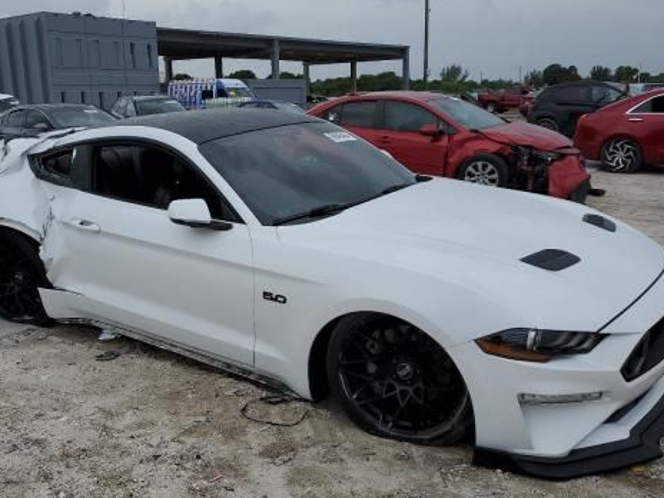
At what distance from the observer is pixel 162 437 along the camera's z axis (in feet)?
11.4

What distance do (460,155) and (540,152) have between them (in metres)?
1.00

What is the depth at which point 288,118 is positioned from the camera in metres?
4.64

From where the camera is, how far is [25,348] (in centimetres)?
471

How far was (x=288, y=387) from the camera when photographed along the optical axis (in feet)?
12.0

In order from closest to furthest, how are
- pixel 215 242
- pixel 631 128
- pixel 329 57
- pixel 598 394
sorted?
pixel 598 394, pixel 215 242, pixel 631 128, pixel 329 57

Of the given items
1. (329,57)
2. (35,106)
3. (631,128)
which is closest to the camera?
(631,128)

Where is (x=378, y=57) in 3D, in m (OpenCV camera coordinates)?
(3.69, -15.26, 58.79)

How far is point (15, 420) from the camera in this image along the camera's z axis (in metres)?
3.69

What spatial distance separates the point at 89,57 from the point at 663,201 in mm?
24731

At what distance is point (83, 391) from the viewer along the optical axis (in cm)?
402

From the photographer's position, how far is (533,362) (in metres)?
2.88

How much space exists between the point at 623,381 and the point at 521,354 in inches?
17.6

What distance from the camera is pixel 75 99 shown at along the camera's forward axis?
95.5 ft

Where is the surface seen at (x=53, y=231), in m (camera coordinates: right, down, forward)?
(-1.77, -0.11, 4.54)

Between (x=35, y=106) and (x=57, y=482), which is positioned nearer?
(x=57, y=482)

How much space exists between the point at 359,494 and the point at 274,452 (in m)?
0.53

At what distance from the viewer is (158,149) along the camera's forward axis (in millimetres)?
4157

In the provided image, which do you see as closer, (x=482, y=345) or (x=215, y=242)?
(x=482, y=345)

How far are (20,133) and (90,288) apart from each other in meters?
12.0

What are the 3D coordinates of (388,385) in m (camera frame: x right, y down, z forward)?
(0.26, 0.63, 3.32)

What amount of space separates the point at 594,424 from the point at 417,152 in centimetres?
693

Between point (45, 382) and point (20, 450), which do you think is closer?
point (20, 450)
